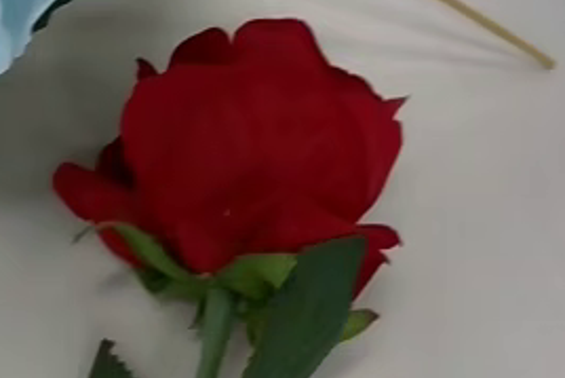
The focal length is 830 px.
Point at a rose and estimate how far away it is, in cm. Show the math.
Position in the image: (251, 148)
Opposite edges: (137, 77), (341, 237)
Size in the image = √((341 − 137)² + (237 − 77)²) = 259 px
Physical size ≈ 6.2 cm
Distance = focal length × physical size / size in the image = 830 × 6.2 / 259 = 19.9 cm
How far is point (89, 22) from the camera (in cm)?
25.4
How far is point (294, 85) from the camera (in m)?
0.198
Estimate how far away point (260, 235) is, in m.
0.196
